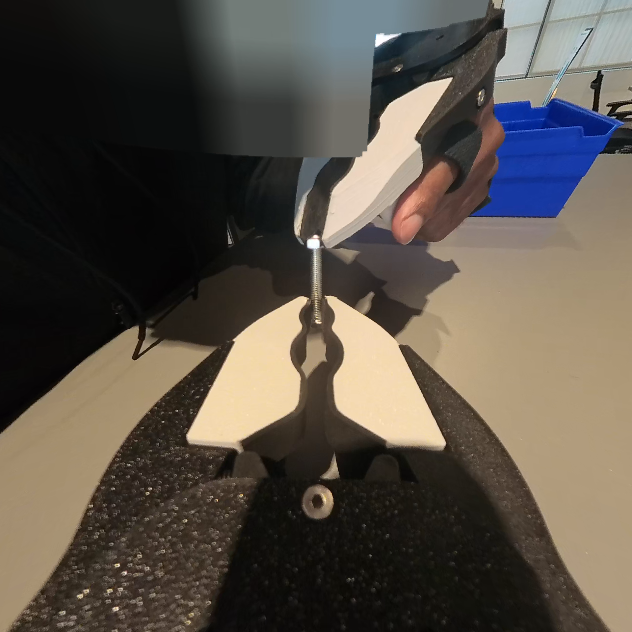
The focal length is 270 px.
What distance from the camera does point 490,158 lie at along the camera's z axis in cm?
15.9

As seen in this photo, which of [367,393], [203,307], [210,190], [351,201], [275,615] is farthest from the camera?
[210,190]

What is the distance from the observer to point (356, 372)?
81 mm

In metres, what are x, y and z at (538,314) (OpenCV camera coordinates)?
(0.197, -0.002, 0.234)

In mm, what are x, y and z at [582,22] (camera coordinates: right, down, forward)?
(3951, -4362, 3937)

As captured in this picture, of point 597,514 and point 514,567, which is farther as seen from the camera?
point 597,514

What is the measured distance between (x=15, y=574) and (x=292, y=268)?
12.09 inches

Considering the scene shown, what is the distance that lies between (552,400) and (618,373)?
0.189ft

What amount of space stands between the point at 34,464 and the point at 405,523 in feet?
0.86

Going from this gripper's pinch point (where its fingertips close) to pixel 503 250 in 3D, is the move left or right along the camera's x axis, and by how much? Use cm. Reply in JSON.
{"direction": "right", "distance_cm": 22.1}

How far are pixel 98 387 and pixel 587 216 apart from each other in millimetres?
583

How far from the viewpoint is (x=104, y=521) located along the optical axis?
4.9 cm

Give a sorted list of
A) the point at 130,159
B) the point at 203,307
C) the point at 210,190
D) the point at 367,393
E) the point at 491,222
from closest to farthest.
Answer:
the point at 367,393 < the point at 130,159 < the point at 203,307 < the point at 210,190 < the point at 491,222

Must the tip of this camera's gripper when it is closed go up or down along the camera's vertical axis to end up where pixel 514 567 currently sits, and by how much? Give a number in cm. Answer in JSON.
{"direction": "down", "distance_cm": 5.0}

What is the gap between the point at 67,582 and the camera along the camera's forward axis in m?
0.04

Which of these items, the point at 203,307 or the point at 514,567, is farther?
the point at 203,307

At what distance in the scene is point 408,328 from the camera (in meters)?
0.24

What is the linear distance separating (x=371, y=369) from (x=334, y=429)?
0.02 meters

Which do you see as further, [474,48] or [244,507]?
[474,48]

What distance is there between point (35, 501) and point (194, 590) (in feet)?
0.72

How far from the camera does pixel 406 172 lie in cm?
11.4

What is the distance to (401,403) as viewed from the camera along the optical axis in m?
0.07

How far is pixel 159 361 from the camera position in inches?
9.60

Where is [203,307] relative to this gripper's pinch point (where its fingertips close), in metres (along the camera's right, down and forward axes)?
(-0.125, 0.001, 0.153)

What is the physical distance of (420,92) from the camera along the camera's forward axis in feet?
0.41

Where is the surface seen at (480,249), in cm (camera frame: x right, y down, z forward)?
(19.8, -8.0, 31.9)

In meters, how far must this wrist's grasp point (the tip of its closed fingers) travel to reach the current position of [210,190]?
0.26
